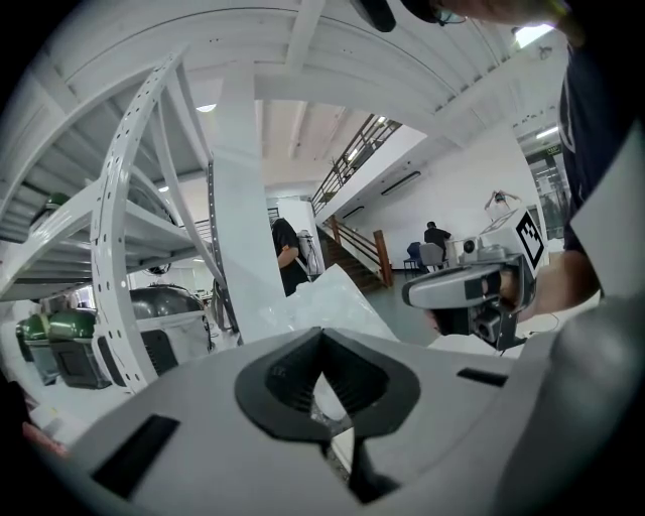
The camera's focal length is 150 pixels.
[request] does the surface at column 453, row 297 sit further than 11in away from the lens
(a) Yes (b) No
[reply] b
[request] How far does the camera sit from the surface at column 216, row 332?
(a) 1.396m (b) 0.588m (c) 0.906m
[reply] b
